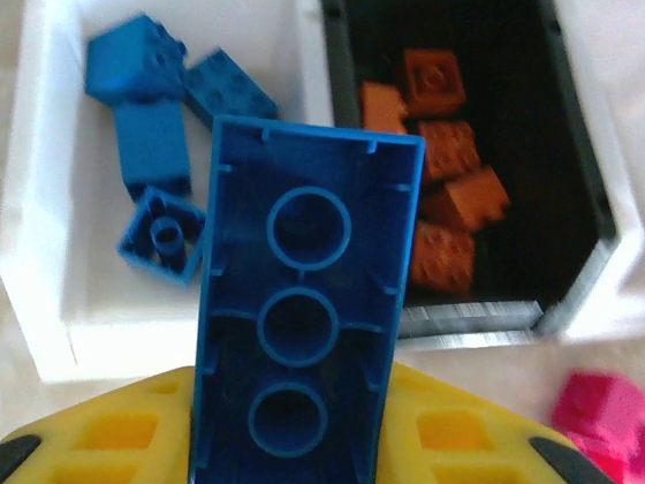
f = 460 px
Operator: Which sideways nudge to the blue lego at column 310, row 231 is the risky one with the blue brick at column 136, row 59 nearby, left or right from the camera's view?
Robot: left
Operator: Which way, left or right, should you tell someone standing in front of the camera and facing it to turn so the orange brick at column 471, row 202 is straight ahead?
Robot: left
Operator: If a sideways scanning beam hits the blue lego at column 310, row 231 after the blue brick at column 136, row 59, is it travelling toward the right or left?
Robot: right
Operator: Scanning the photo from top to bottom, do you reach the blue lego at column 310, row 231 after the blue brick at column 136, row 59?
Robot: yes
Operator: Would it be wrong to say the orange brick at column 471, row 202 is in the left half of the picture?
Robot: yes
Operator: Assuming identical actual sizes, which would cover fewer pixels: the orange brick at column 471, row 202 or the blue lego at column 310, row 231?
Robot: the orange brick
